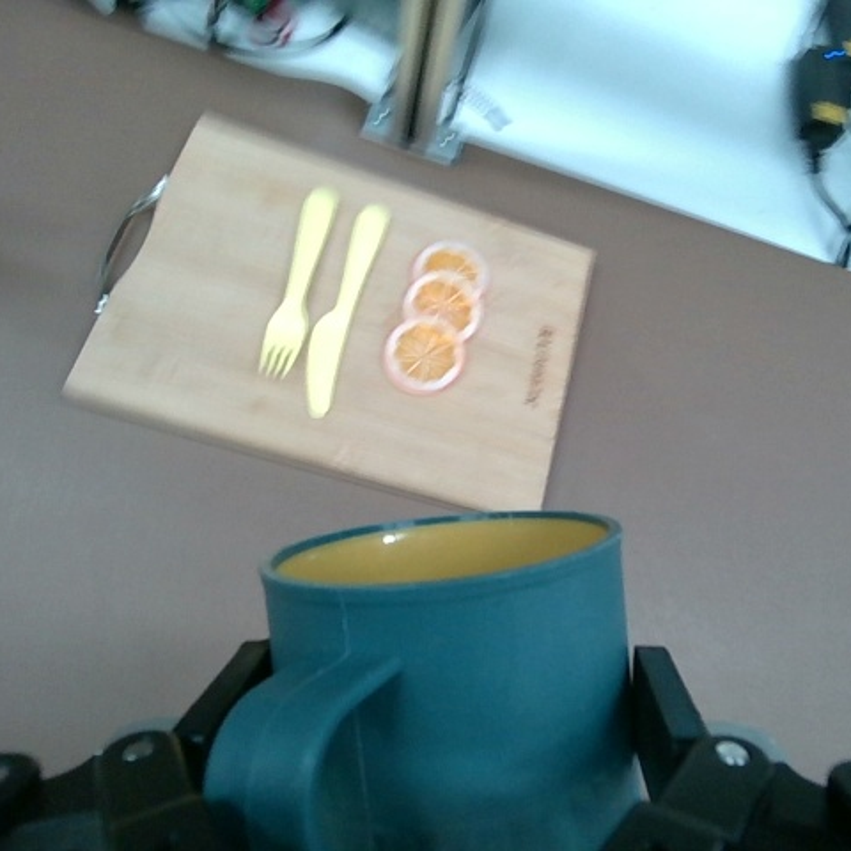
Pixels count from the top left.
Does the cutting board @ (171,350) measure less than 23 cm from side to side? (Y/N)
N.
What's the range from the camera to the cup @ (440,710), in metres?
That's 0.109 m.
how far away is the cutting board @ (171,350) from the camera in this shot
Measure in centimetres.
I'd say 46.7 cm.
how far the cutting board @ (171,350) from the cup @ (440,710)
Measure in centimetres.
Straight line: 42.9 cm.
